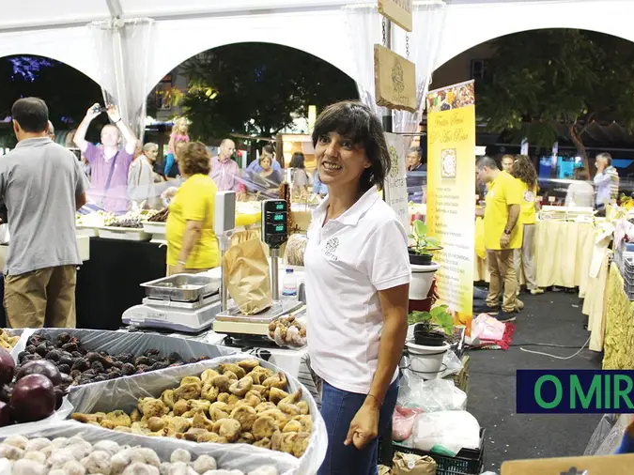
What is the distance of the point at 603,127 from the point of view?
1578cm

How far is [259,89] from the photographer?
1513 centimetres

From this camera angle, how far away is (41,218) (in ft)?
11.8

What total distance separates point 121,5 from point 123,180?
7.30 feet

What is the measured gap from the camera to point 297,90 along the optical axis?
1514 cm

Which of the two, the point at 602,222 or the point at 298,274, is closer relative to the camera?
the point at 298,274

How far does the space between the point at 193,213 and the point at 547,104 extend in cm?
970

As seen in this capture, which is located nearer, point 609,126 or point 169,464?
point 169,464

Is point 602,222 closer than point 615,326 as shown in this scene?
No

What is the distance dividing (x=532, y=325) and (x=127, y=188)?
446 cm

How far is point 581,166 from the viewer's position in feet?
46.9

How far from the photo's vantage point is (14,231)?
3615mm

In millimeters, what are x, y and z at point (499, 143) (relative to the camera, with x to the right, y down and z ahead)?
(5010, -2594, 17626)

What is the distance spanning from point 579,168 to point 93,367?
14.1 meters

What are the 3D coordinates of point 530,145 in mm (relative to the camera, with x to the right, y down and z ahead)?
(5070, -2177, 15224)

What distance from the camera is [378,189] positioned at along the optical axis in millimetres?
1979

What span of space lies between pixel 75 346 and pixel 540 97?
11.8m

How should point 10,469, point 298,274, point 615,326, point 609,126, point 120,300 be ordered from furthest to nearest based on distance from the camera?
point 609,126 → point 120,300 → point 615,326 → point 298,274 → point 10,469

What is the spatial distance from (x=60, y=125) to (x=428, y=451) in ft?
57.2

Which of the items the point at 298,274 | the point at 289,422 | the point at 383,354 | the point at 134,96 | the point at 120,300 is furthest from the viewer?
the point at 134,96

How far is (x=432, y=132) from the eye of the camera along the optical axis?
14.0ft

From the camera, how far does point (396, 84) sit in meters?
3.23

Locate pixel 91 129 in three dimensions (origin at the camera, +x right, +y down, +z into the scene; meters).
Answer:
(-5.93, -2.86, 17.24)
